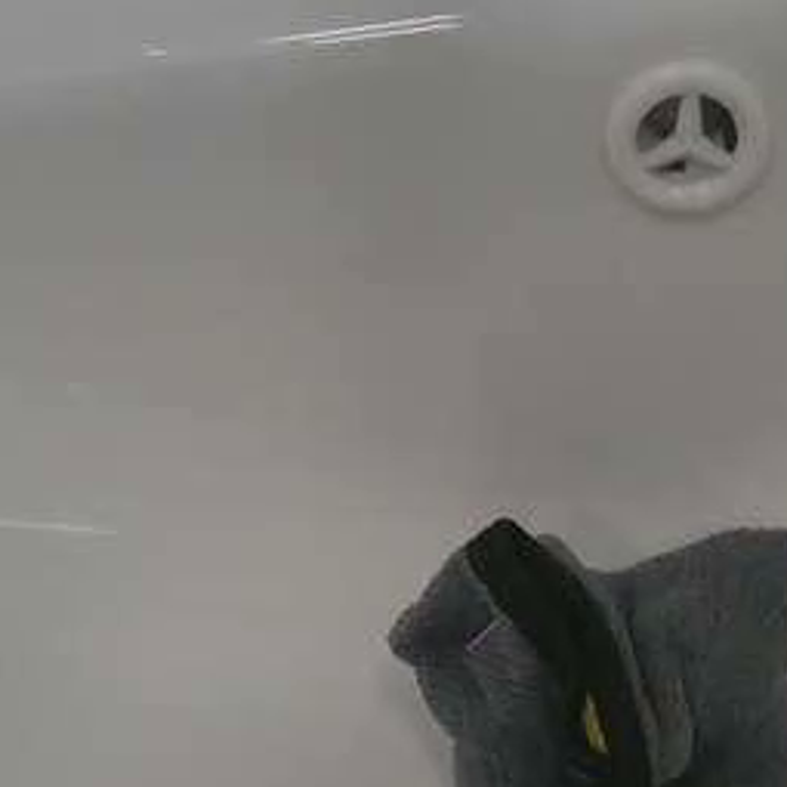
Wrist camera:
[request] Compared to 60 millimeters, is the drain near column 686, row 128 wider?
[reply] Nope.
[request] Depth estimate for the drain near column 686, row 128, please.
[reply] 218 millimeters.
